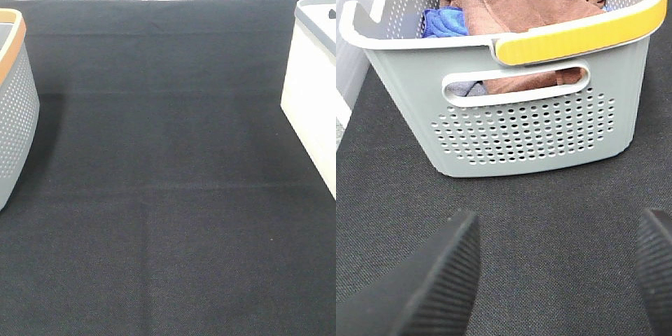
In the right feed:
The sideways correction needed to align the end effector with the grey basket at pixel (532, 133) is 0.019 m to the left.
Pointing the TCP at the blue cloth at pixel (441, 23) means moving it in the image up.
For alignment with the blue cloth at pixel (441, 23), the direction of travel is left.
